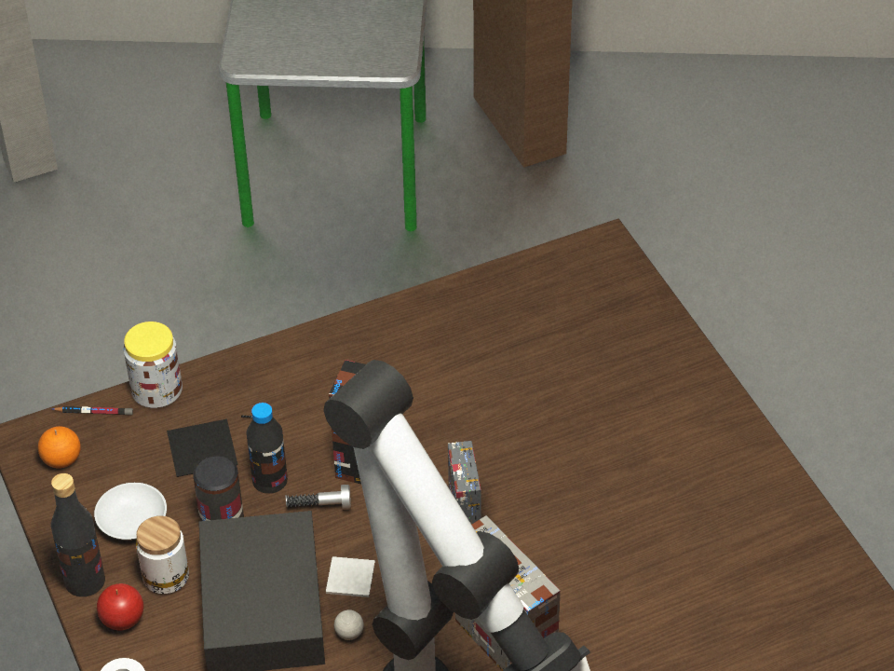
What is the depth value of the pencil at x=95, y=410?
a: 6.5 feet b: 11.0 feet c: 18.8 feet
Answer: b
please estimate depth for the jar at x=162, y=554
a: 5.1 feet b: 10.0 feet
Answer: b
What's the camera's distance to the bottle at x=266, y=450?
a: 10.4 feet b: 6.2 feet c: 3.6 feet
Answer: a
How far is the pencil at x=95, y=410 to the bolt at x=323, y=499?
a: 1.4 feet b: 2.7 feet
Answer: a
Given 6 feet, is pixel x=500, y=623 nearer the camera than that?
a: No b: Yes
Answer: a
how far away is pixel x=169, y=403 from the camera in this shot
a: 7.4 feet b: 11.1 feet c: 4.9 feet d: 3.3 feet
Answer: b
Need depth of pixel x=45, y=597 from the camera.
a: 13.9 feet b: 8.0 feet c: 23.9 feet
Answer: a
